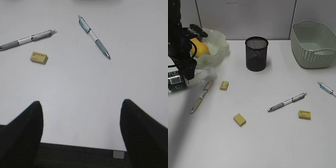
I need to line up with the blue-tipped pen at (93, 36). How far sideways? Right 3 centimetres
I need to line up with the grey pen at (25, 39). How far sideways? Left 13 centimetres
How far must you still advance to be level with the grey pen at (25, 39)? 31 centimetres
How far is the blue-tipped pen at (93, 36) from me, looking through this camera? 41 centimetres
